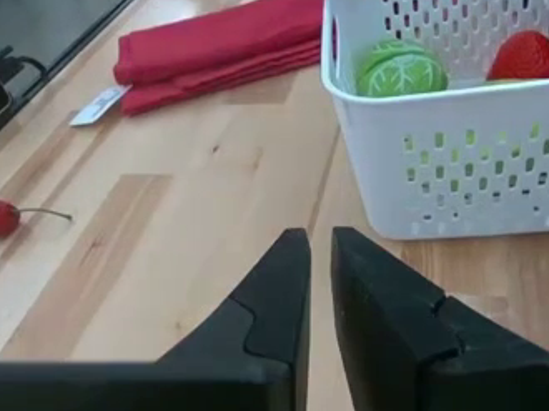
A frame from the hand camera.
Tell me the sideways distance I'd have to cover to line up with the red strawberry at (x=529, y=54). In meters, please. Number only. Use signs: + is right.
+0.129
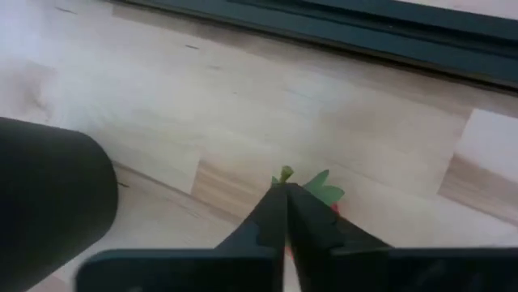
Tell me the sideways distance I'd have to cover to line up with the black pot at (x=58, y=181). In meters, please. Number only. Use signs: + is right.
-0.112
